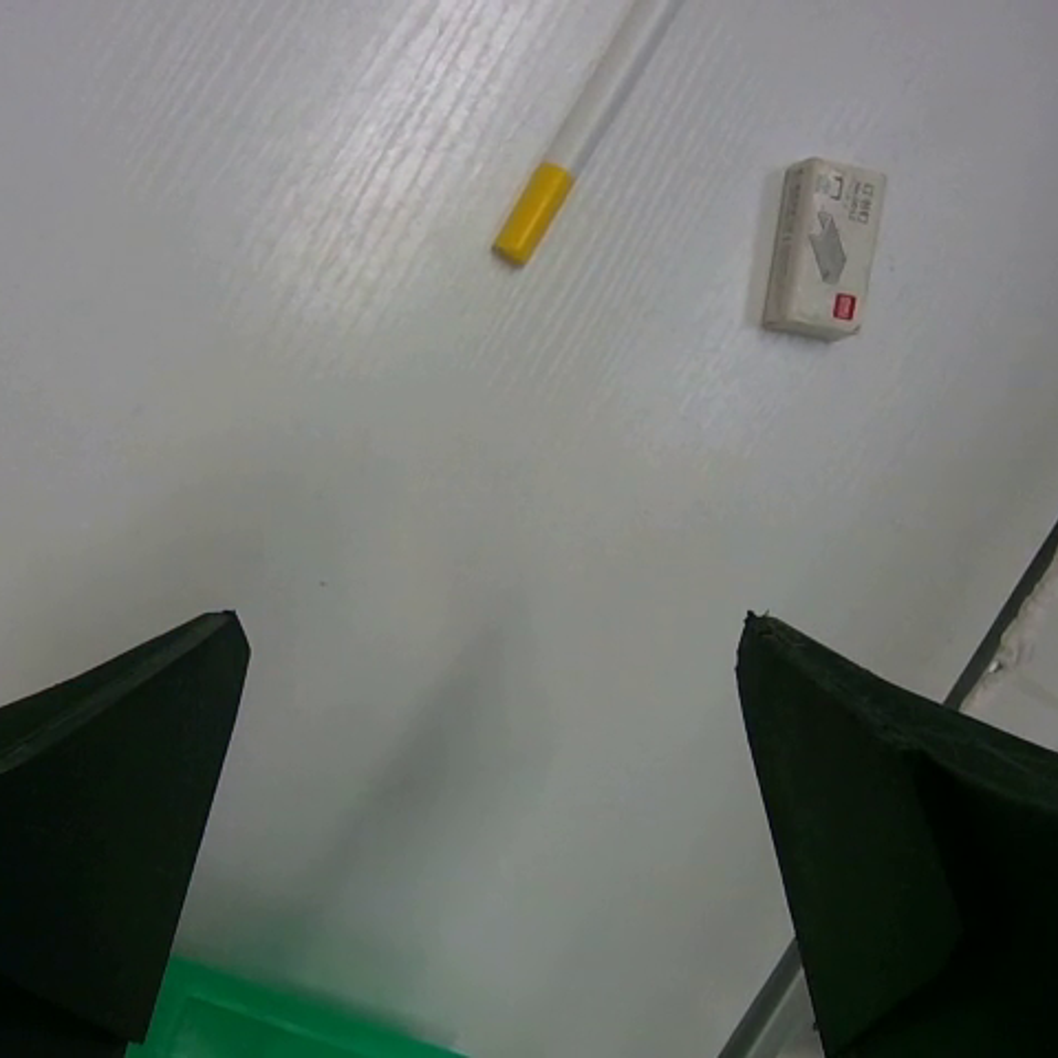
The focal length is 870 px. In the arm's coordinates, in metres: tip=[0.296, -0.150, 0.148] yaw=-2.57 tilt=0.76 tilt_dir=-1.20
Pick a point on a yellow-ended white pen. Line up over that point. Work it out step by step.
Yellow-ended white pen: at (545, 208)
Spot straight below the gripper: (417, 532)
Gap right in the picture ≈ 0.041 m
Gap up in the picture ≈ 0.103 m
Picture right, in the arm's axes = (cos(yaw), sin(yaw)) = (cos(-2.57), sin(-2.57)) = (-0.841, -0.541)
Picture up, in the arm's axes = (-sin(yaw), cos(yaw)) = (0.541, -0.841)
Move = gap right × picture right + gap up × picture up = 0.041 × (-0.841, -0.541) + 0.103 × (0.541, -0.841) = (0.021, -0.109) m
Goal = tip + move = (0.296, -0.150) + (0.021, -0.109) = (0.317, -0.259) m
Distance to move = √(0.021² + (-0.109)²) = 0.111 m
Lined up already (within 0.02 m)? 0.111 ≥ 0.02, so no
